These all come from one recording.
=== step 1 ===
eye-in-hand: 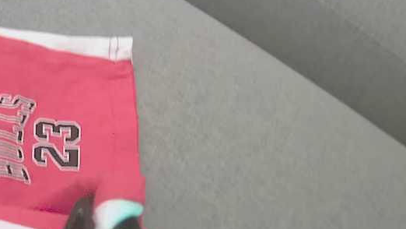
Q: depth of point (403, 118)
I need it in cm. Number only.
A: 53
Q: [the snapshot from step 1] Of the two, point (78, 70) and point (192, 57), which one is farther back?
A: point (192, 57)
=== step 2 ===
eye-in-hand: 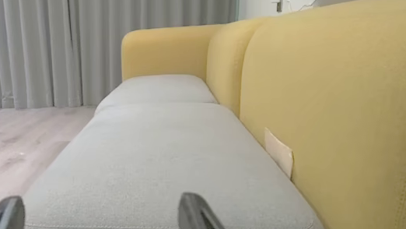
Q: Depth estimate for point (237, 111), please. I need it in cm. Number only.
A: 168
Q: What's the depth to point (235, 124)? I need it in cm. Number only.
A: 129
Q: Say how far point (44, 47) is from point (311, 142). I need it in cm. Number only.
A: 331
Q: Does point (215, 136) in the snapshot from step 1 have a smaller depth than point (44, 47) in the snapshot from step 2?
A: yes
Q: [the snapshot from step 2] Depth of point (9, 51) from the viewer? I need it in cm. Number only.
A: 355
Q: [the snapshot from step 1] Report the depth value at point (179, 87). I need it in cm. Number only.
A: 31
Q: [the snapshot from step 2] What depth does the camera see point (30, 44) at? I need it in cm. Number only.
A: 356
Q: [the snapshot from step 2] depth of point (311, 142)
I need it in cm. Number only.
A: 82
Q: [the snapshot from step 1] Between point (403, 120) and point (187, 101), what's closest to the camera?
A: point (187, 101)
